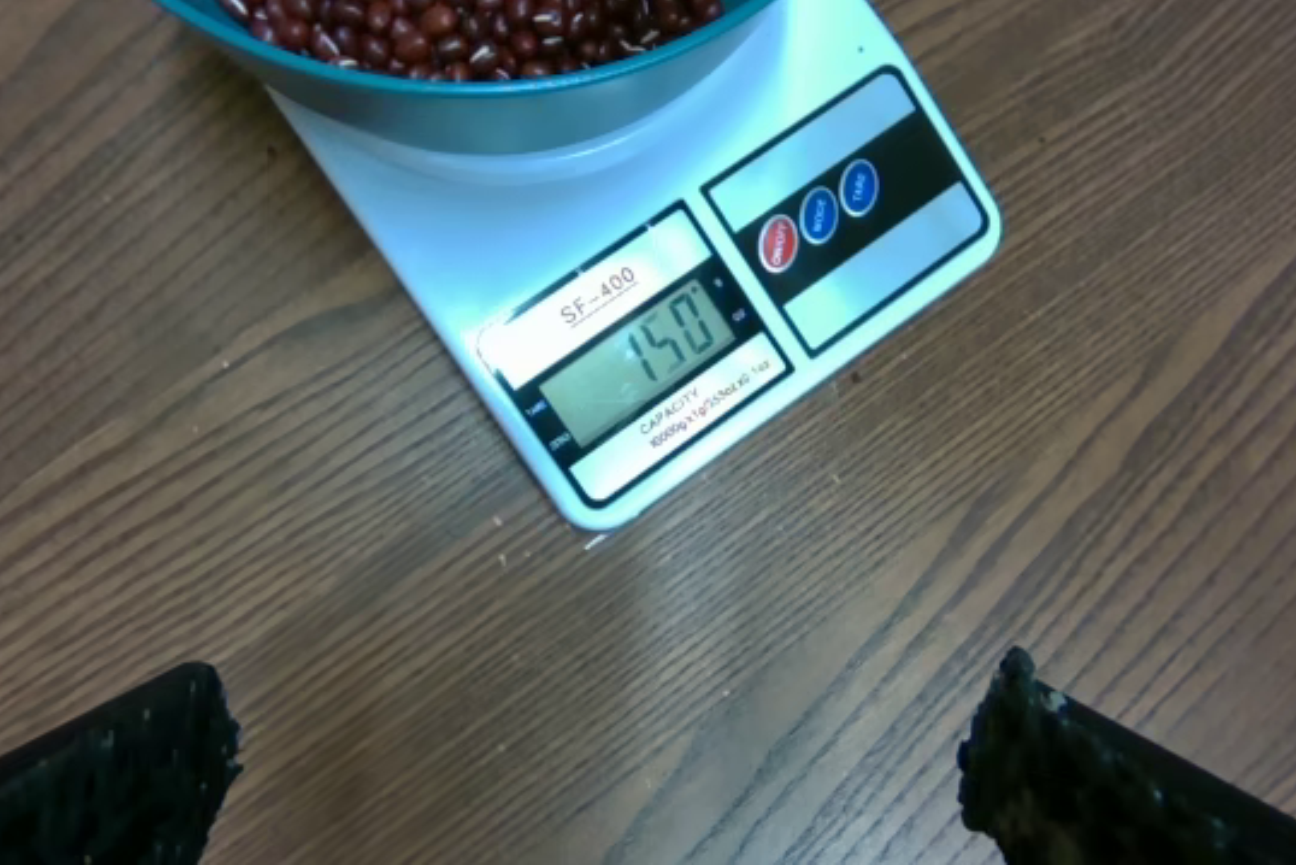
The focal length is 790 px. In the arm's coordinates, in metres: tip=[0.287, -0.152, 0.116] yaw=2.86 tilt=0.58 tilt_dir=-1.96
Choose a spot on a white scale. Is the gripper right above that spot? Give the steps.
White scale: pixel (654, 273)
Going straight down, the gripper lands at: (582, 606)
Gap right in the image ≈ 0.018 m
Gap up in the image ≈ 0.089 m
Image right, in the arm's axes = (cos(yaw), sin(yaw)) = (cos(2.86), sin(2.86)) = (-0.961, 0.278)
Image up, in the arm's axes = (-sin(yaw), cos(yaw)) = (-0.278, -0.961)
Move = gap right × image right + gap up × image up = 0.018 × (-0.961, 0.278) + 0.089 × (-0.278, -0.961) = (-0.042, -0.081) m
Target = tip + move = (0.287, -0.152) + (-0.042, -0.081) = (0.245, -0.233) m
Length of the move = √((-0.042)² + (-0.081)²) = 0.091 m
Lined up (within 0.02 m)? 0.091 ≥ 0.02, so no
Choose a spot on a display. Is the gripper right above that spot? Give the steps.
Display: pixel (670, 338)
Going straight down, the gripper lands at: (582, 606)
Gap right in the image ≈ 0.023 m
Gap up in the image ≈ 0.072 m
Image right, in the arm's axes = (cos(yaw), sin(yaw)) = (cos(2.86), sin(2.86)) = (-0.961, 0.278)
Image up, in the arm's axes = (-sin(yaw), cos(yaw)) = (-0.278, -0.961)
Move = gap right × image right + gap up × image up = 0.023 × (-0.961, 0.278) + 0.072 × (-0.278, -0.961) = (-0.042, -0.063) m
Target = tip + move = (0.287, -0.152) + (-0.042, -0.063) = (0.245, -0.215) m
Length of the move = √((-0.042)² + (-0.063)²) = 0.076 m
Lined up (within 0.02 m)? 0.076 ≥ 0.02, so no
